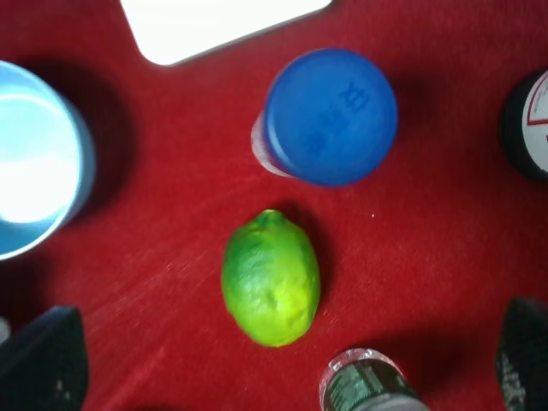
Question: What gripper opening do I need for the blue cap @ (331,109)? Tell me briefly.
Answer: Width-wise, the blue cap @ (331,109) comes in at 47mm.

